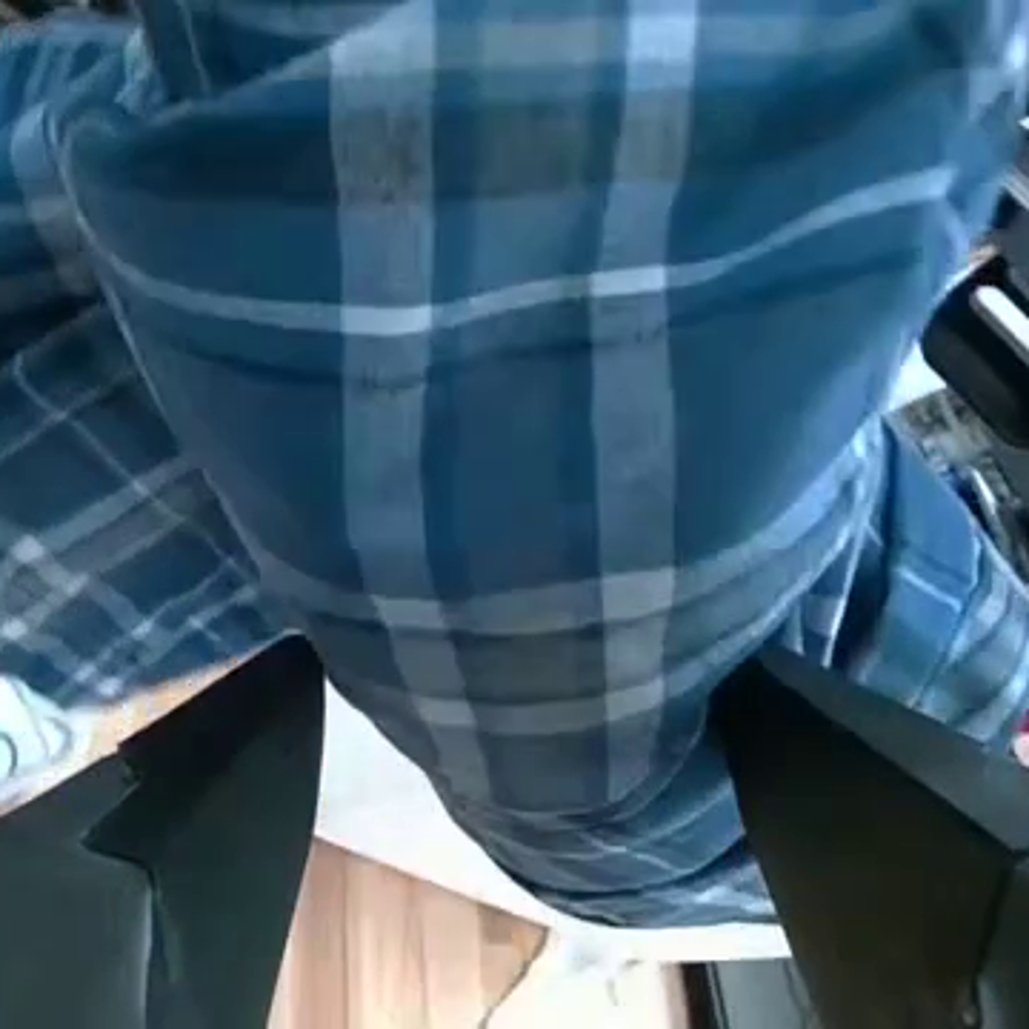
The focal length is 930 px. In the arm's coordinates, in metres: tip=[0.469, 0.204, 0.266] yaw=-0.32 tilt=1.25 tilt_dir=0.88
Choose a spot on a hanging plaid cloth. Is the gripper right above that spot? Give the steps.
Hanging plaid cloth: pixel (478, 487)
Where the gripper would land: left of the picture
Gap right in the picture ≈ -0.033 m (measured in the arm's xy plane; from this camera angle, the point appears right of the landing spot)
Gap up in the picture ≈ -0.006 m
Picture right, in the arm's axes = (cos(yaw), sin(yaw)) = (cos(-0.32), sin(-0.32)) = (0.949, -0.315)
Picture up, in the arm's axes = (-sin(yaw), cos(yaw)) = (0.315, 0.949)
Move = gap right × picture right + gap up × picture up = -0.033 × (0.949, -0.315) + (-0.006) × (0.315, 0.949) = (-0.033, 0.005) m
Goal = tip + move = (0.469, 0.204) + (-0.033, 0.005) = (0.436, 0.209) m
Length of the move = √((-0.033)² + 0.005²) = 0.033 m
Lined up (within 0.02 m)? 0.033 ≥ 0.02, so no
